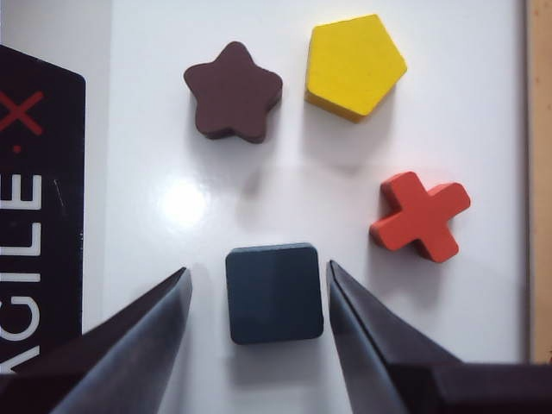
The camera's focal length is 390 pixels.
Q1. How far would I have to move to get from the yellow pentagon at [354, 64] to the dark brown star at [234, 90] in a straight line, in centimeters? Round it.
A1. I get 4 centimeters.

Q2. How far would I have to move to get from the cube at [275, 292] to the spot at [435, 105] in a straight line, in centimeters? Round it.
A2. I get 9 centimeters.

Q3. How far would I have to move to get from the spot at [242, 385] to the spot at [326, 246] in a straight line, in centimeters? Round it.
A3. I get 6 centimeters.

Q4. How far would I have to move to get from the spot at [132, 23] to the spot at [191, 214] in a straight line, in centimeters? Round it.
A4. I get 8 centimeters.

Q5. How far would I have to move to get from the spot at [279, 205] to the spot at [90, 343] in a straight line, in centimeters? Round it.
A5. I get 9 centimeters.

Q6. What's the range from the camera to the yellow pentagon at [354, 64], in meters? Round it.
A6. The depth is 0.14 meters.

